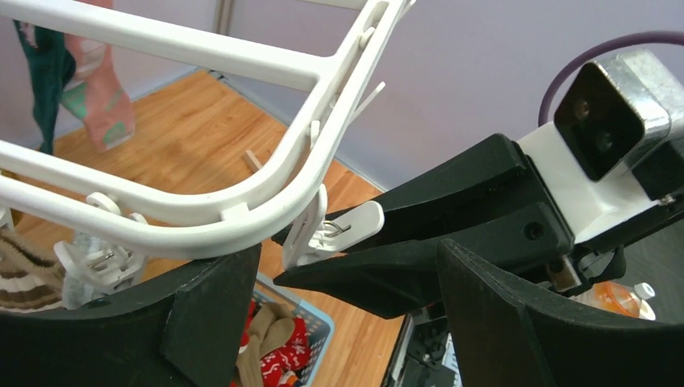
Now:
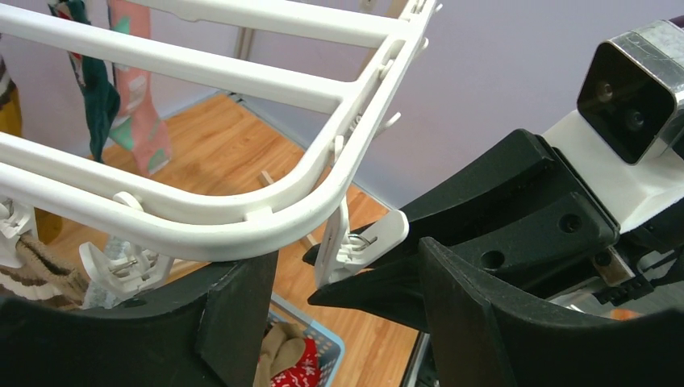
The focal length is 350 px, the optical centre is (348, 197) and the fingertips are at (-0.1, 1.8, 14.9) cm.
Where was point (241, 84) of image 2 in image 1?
[217, 61]
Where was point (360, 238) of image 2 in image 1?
[333, 225]
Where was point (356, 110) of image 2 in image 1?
[334, 89]
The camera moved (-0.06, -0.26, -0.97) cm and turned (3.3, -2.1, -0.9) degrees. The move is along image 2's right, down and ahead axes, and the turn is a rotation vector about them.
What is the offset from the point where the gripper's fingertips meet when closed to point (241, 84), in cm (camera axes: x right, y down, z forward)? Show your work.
Same point in image 1: (217, 61)
Lens distortion: small
Corrected for the turn = (217, 61) rotated by (-3.3, 2.1, 0.9) degrees = (236, 83)
Shift in x = 236 − 241 = -5 px, too small to triangulate
Estimated depth ≈ 17.9 cm
Right of the camera = (x − centre x) × depth / focal length = (241 − 348) × 17.9 / 350 = -5.5 cm
Down from the camera = (y − centre y) × depth / focal length = (84 − 197) × 17.9 / 350 = -5.8 cm
Offset = (right, down, depth) − fingertips = (-5.5, -5.8, 17.9) − (-0.1, 1.8, 14.9) = (-5.4, -7.6, 3.0) cm
Is that point where the fingertips would close? no
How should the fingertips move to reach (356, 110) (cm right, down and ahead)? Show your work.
Same point in image 1: (334, 89)
Lens distortion: small
Corrected for the turn = (334, 89) rotated by (-3.3, 2.1, 0.9) degrees = (348, 111)
Shift in x = 348 − 356 = -8 px, too small to triangulate
Estimated depth ≈ 14.8 cm
Right of the camera = (x − centre x) × depth / focal length = (356 − 348) × 14.8 / 350 = 0.3 cm
Down from the camera = (y − centre y) × depth / focal length = (110 − 197) × 14.8 / 350 = -3.7 cm
Offset = (right, down, depth) − fingertips = (0.3, -3.7, 14.8) − (-0.1, 1.8, 14.9) = (0.4, -5.5, -0.1) cm
Is that point where the fingertips would close? no
